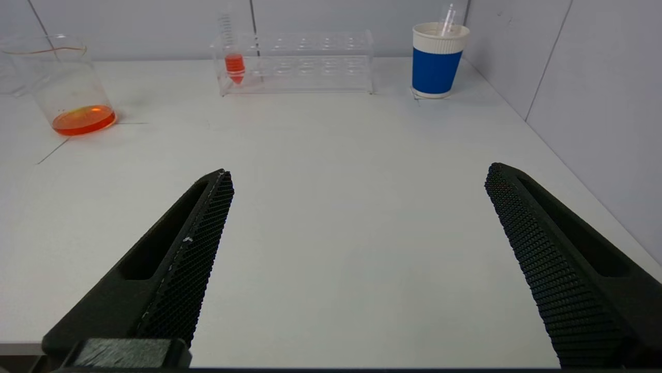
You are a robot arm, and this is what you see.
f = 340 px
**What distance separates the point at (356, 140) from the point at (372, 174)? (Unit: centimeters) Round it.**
7 cm.

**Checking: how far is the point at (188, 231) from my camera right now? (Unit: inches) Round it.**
4 in.

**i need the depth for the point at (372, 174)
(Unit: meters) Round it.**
0.36 m.

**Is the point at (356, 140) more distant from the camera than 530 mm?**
No.

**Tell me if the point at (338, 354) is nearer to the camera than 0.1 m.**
No.

